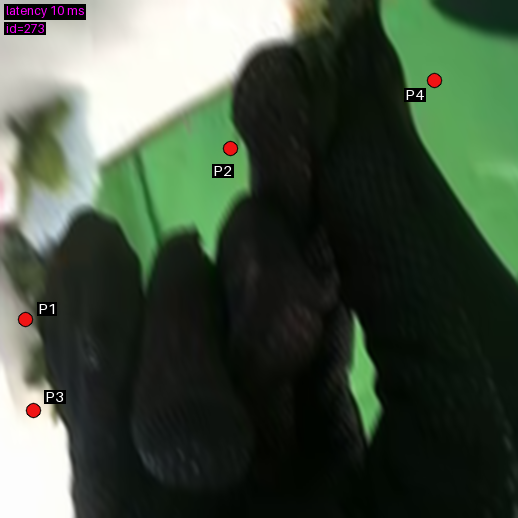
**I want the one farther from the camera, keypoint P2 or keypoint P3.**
keypoint P3

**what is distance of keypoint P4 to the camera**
roughly 1.06 m

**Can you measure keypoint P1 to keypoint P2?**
roughly 2.32 m

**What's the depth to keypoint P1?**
roughly 2.55 m

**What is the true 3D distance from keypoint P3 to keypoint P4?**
roughly 2.95 m

